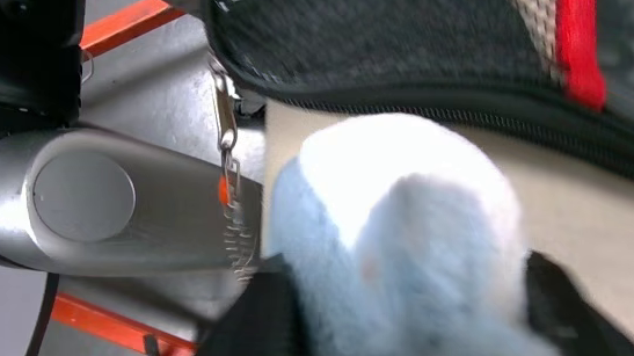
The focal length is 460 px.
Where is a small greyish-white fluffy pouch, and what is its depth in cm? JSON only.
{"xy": [402, 277], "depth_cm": 6.9}
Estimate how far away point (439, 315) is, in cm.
6.6
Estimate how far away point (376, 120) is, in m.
0.096
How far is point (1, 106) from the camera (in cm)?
26.4
